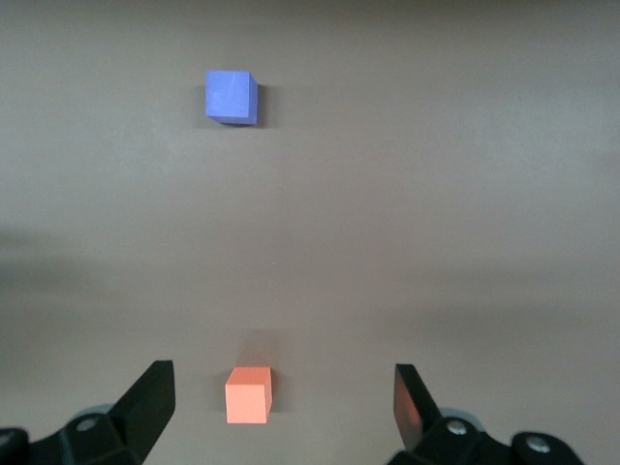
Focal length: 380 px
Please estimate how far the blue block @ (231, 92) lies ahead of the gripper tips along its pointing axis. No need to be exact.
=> Estimated 37 centimeters.
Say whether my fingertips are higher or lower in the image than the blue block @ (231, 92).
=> The fingertips are lower in the image.
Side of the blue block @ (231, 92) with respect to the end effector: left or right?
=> I'm going with left.
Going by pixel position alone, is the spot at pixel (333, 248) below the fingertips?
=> No.
